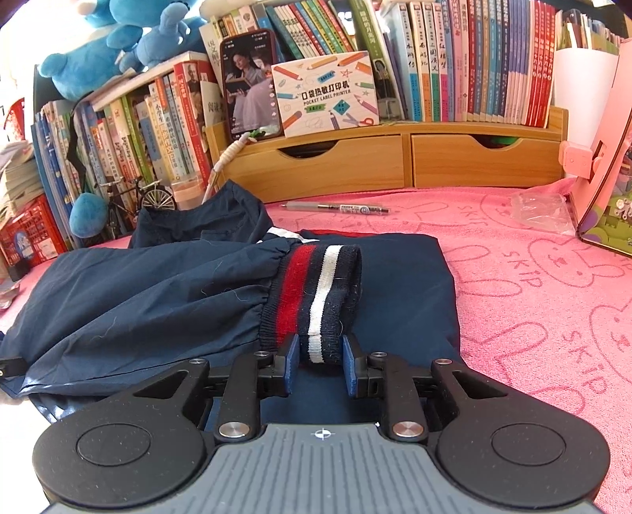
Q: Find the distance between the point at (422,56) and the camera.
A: 27.6 centimetres
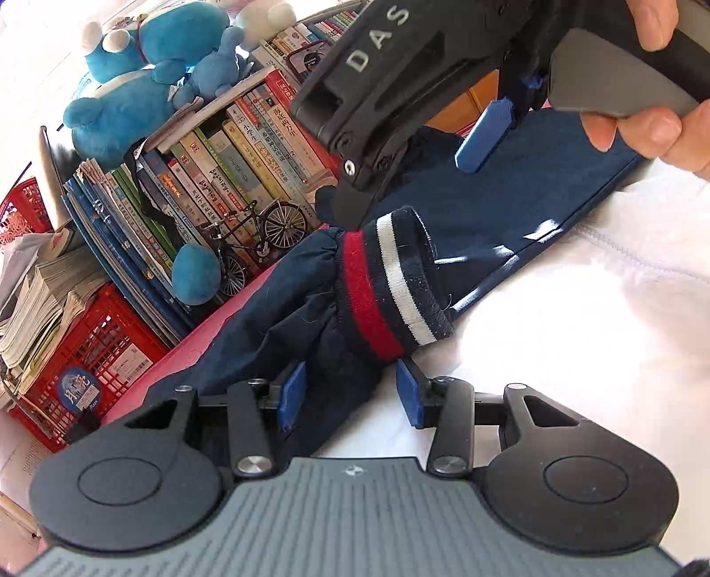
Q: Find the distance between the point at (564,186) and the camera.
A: 19.2 centimetres
